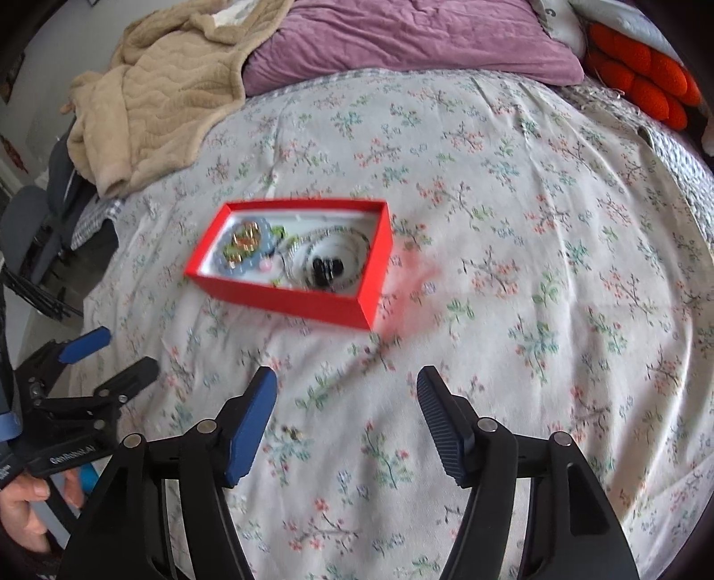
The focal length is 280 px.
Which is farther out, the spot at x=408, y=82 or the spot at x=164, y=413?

I think the spot at x=408, y=82.

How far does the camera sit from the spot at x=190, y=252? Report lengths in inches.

Somewhere near 12.6 inches.

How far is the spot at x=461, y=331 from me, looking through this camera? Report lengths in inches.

About 7.7 inches.

